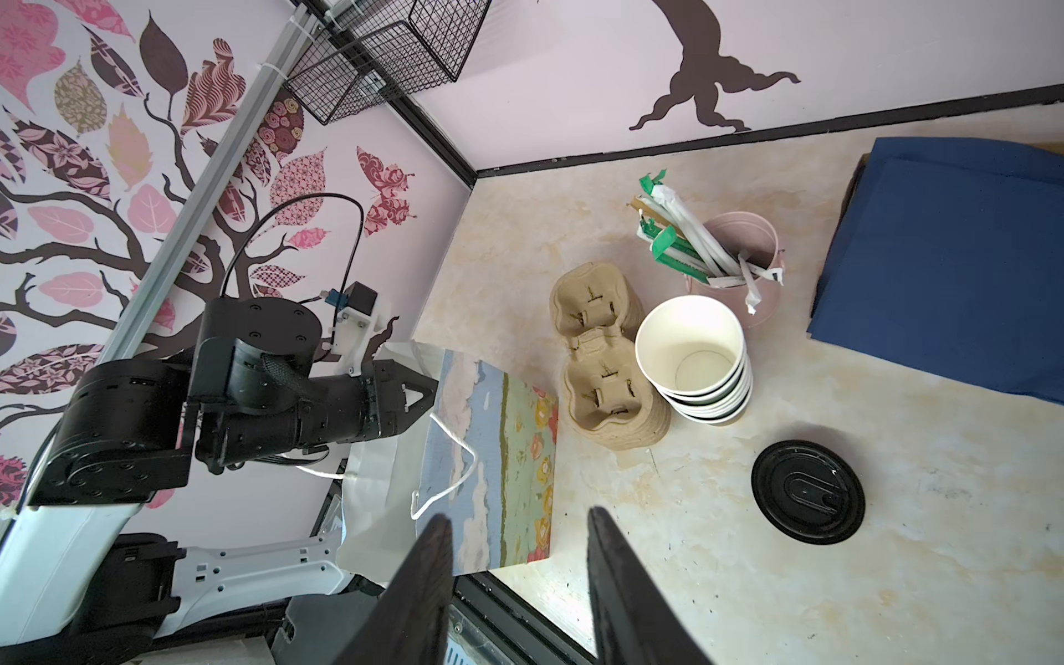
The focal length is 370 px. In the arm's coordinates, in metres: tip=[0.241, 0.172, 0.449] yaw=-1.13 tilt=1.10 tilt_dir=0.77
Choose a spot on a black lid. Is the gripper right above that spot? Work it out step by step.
Black lid: at (807, 486)
Where the gripper would land: (737, 554)
Offset right in the picture ≈ 0.083 m
Offset up in the picture ≈ 0.056 m
Picture right, in the arm's axes = (cos(yaw), sin(yaw)) = (cos(-1.13), sin(-1.13)) = (0.427, -0.904)
Picture up, in the arm's axes = (-sin(yaw), cos(yaw)) = (0.904, 0.427)
Move = offset right × picture right + offset up × picture up = 0.083 × (0.427, -0.904) + 0.056 × (0.904, 0.427) = (0.086, -0.051) m
Target = tip + move = (0.241, 0.172) + (0.086, -0.051) = (0.327, 0.121) m
Length of the move = √(0.086² + (-0.051)²) = 0.100 m
Lined up (within 0.02 m)? 0.100 ≥ 0.02, so no
